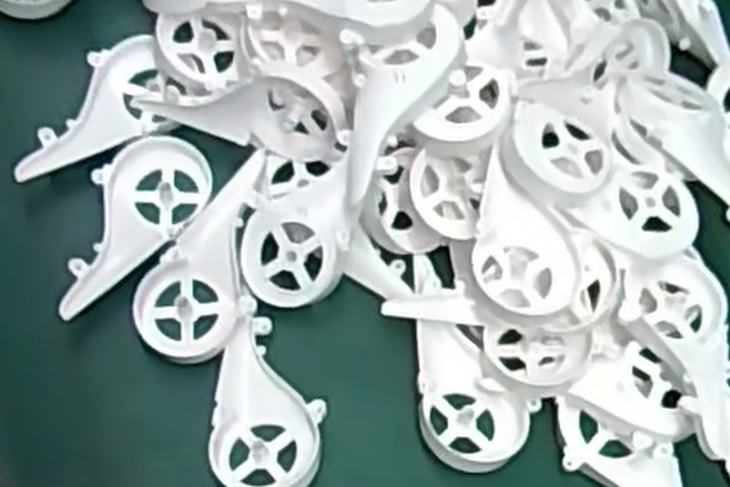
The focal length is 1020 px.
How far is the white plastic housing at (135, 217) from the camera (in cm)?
43.7
